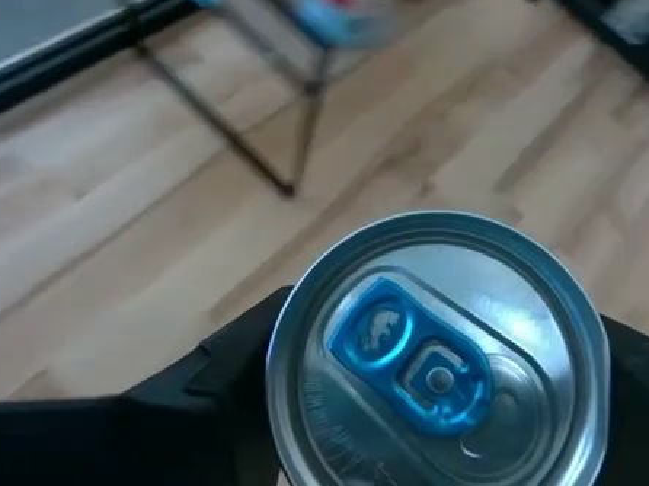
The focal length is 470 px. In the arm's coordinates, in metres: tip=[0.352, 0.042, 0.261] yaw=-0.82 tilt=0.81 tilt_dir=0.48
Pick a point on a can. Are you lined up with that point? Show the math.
Can: at (440, 354)
Where the gripper would land if lowered vertically: (421, 310)
Gap right in the picture ≈ -0.007 m (measured parallel to the ground, though from here the point appears right of the landing spot)
Gap up in the picture ≈ -0.014 m
Picture right, in the arm's axes = (cos(yaw), sin(yaw)) = (cos(-0.82), sin(-0.82)) = (0.682, -0.731)
Picture up, in the arm's axes = (-sin(yaw), cos(yaw)) = (0.731, 0.682)
Move = gap right × picture right + gap up × picture up = -0.007 × (0.682, -0.731) + (-0.014) × (0.731, 0.682) = (-0.015, -0.004) m
Goal = tip + move = (0.352, 0.042) + (-0.015, -0.004) = (0.337, 0.038) m
Distance to move = √((-0.015)² + (-0.004)²) = 0.016 m
Lined up (within 0.02 m)? 0.016 < 0.02, so yes
